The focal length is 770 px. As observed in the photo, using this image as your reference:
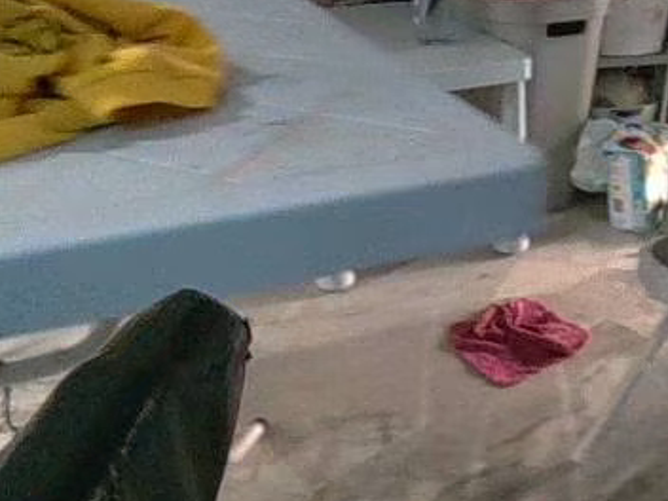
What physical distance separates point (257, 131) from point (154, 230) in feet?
0.42

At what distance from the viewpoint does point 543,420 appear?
4.055ft

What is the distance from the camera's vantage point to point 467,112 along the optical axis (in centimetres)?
48.0

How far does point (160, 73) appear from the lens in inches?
18.32

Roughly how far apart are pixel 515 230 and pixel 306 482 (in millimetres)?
852

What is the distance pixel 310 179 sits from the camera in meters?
0.39

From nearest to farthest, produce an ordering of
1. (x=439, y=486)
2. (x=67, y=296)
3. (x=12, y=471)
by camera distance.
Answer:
(x=12, y=471)
(x=67, y=296)
(x=439, y=486)

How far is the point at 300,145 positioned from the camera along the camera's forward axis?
1.437ft

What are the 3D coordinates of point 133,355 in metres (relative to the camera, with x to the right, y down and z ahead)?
(-0.020, 0.011, 0.079)

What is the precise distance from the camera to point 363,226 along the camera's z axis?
37.9 centimetres

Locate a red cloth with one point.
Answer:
(519, 336)

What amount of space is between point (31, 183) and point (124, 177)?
0.04 meters

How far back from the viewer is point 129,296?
357mm

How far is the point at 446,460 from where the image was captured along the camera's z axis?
1.18m

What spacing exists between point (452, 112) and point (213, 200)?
0.588 feet

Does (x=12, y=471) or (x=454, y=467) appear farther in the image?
(x=454, y=467)

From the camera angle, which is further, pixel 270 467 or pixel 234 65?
pixel 270 467

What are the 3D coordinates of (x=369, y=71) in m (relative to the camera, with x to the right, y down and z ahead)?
(0.027, -0.130, 0.570)
